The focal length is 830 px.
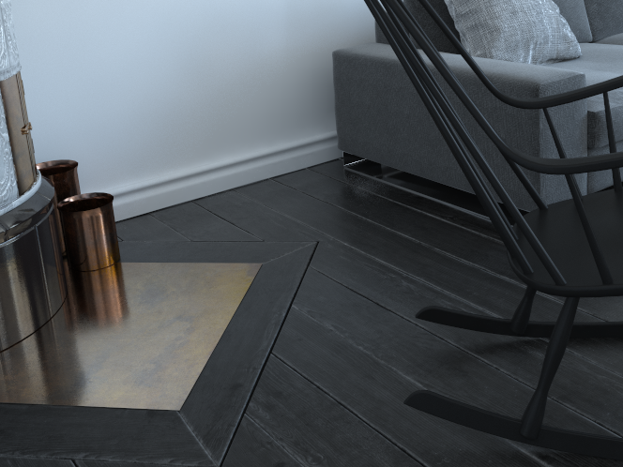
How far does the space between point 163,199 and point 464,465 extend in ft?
5.68

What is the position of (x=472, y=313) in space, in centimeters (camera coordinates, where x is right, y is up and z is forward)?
(38, -18, 199)

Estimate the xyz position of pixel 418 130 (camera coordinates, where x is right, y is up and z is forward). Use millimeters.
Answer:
(371, 353, 2831)

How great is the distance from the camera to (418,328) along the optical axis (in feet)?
6.86

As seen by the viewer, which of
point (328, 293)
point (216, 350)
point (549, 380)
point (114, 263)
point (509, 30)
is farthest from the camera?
point (509, 30)

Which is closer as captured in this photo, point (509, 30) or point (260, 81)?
point (509, 30)

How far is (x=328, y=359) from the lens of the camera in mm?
1991

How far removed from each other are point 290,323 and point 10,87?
3.10 feet

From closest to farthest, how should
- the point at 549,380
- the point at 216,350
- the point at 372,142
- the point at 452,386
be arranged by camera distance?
the point at 549,380, the point at 452,386, the point at 216,350, the point at 372,142

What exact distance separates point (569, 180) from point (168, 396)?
1.01 meters

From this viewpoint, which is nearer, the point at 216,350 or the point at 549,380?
the point at 549,380

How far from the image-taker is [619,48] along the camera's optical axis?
3189 mm

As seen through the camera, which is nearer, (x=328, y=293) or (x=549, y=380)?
(x=549, y=380)

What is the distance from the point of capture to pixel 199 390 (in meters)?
1.92

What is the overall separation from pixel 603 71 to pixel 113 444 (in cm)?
207

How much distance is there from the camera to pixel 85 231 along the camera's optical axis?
2518 millimetres

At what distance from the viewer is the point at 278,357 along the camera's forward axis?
6.64 feet

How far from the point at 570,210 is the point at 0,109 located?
1.39 meters

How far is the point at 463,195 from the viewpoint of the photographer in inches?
115

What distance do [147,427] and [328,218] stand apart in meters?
1.18

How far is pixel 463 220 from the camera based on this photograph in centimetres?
271

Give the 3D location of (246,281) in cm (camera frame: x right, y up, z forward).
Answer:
(-19, -14, 241)

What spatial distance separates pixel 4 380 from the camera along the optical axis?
2018 mm
